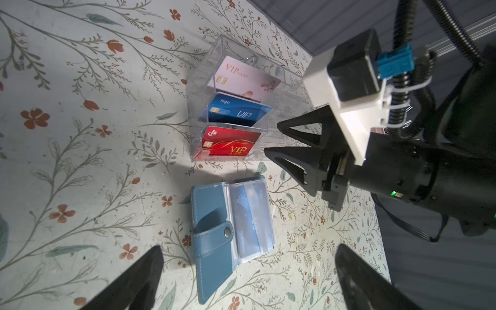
How far laterally do the gripper fingers have to travel to be aligned with the red VIP card at x=226, y=141? Answer in centimetres. A rough figure will do.
Answer:
Left 3 centimeters
What would it take, sideways and vertically, for the arm to point at the blue VIP card at x=230, y=109? Answer in centimetres. A rough figure will do.
Answer:
Left 2 centimeters, up 4 centimeters
The pink-white card at x=240, y=80: lateral and vertical shift needed to align the TCP? Answer in centimetres. A rough figure will do.
Answer:
Left 1 centimeter, up 7 centimeters
How far should I advance the hand so its fingertips are level with the blue VIP card at x=230, y=109? Answer in centimetres. A rough figure will do.
Answer:
15 centimeters
How far is the red VIP card at x=226, y=141 from me, looking through this camera? Answer in centimetres. A rough figure will do.
Answer:
23 centimeters
